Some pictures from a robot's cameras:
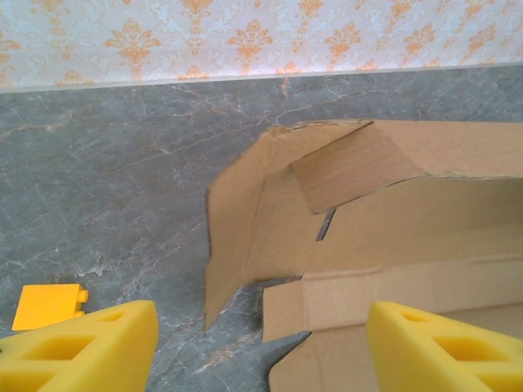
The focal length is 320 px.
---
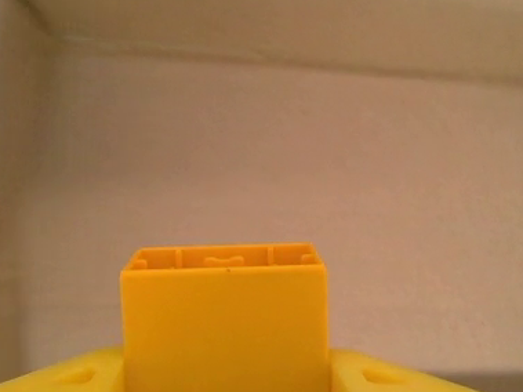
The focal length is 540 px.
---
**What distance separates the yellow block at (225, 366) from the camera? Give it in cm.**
8.4 cm

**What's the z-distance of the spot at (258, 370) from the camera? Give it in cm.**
8.4 cm

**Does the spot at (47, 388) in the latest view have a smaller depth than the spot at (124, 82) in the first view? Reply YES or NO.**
YES

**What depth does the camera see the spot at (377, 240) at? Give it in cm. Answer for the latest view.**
23.6 cm

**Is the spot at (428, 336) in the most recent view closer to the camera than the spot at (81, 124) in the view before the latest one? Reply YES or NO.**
YES

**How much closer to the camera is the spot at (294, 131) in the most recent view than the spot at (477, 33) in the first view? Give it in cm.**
30.5 cm

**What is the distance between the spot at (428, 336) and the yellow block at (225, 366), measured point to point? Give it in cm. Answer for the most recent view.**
17.5 cm

